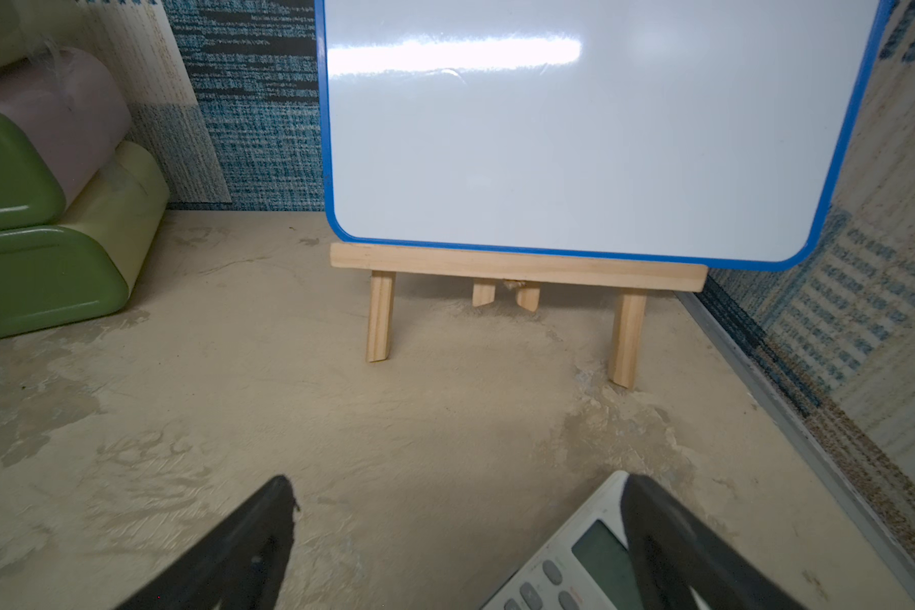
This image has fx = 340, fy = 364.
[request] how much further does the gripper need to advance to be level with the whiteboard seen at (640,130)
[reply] approximately 15.4 cm
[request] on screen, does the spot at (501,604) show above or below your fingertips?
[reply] below
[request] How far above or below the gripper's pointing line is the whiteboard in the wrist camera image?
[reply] up: 8.2 cm
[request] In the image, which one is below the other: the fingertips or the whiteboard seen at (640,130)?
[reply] the fingertips
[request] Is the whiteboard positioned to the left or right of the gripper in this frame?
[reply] right
